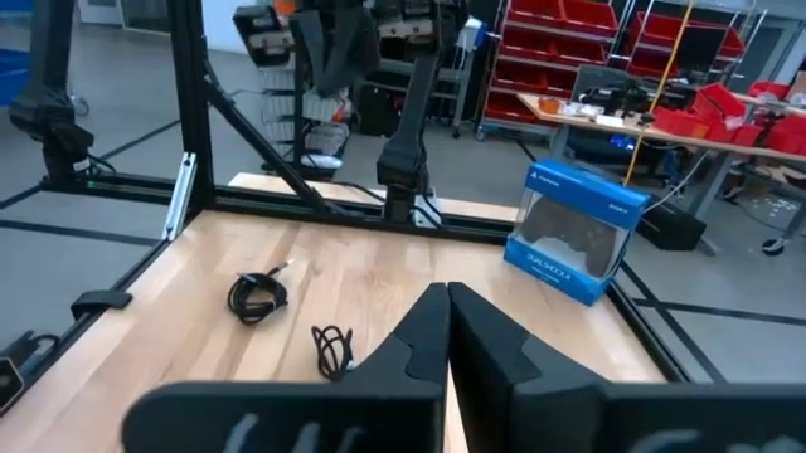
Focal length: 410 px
[request] Given a maximum jaw aperture of 71 millimeters, is the blue DualShock box @ (573, 239) too wide to be grasped between the jaws?
A) Yes
B) No
[reply] A) Yes
[request] Keeping the small coil where it is, which way must the blue DualShock box @ (573, 239) be moved to reach it, right or left?
A) right
B) left
[reply] B) left
